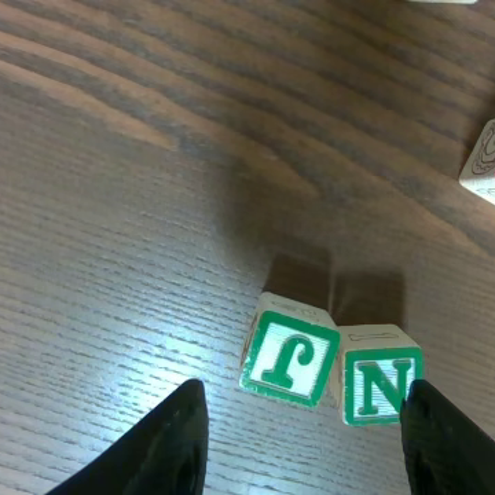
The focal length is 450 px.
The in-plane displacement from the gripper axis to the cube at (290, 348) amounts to 3 mm left and 29 mm down.
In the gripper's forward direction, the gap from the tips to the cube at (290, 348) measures 55 mm.
